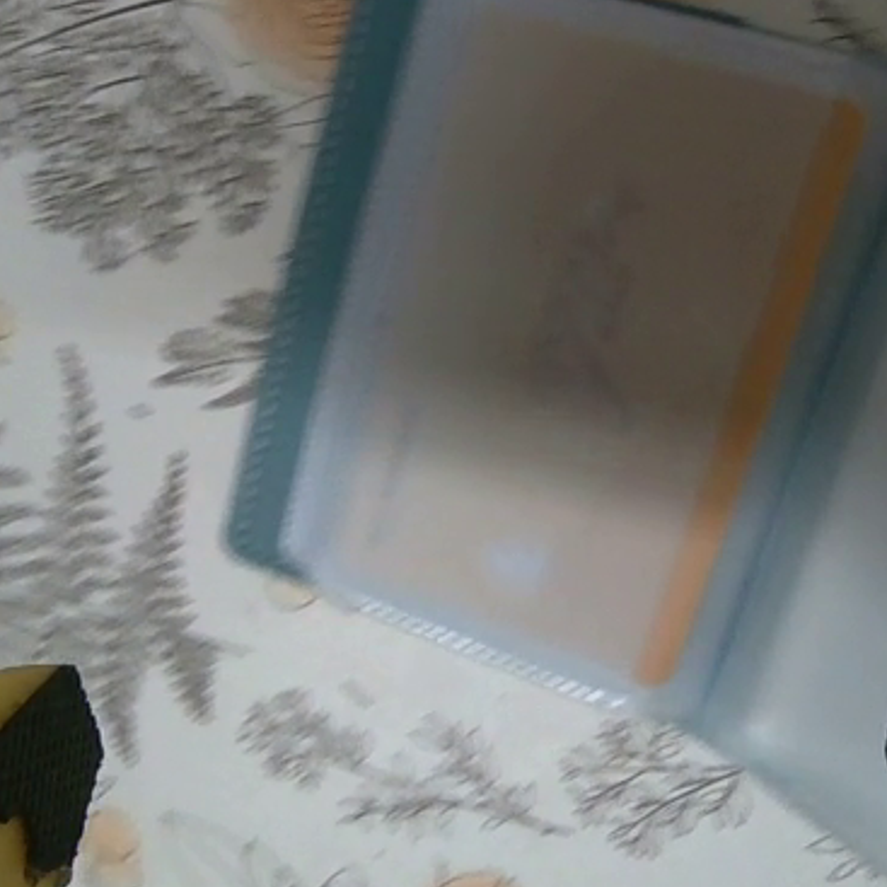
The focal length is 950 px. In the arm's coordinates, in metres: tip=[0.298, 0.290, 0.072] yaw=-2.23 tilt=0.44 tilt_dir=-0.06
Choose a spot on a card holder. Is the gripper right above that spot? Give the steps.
Card holder: at (670, 395)
Spot straight below the gripper: (572, 562)
Error right in the image ≈ 0.015 m
Error up in the image ≈ 0.025 m
Image right, in the arm's axes = (cos(yaw), sin(yaw)) = (cos(-2.23), sin(-2.23)) = (-0.612, -0.790)
Image up, in the arm's axes = (-sin(yaw), cos(yaw)) = (0.790, -0.612)
Move = error right × image right + error up × image up = 0.015 × (-0.612, -0.790) + 0.025 × (0.790, -0.612) = (0.011, -0.027) m
New position = tip + move = (0.298, 0.290) + (0.011, -0.027) = (0.309, 0.263) m
Distance to move = √(0.011² + (-0.027)²) = 0.029 m
Lined up (within 0.02 m)? 0.029 ≥ 0.02, so no
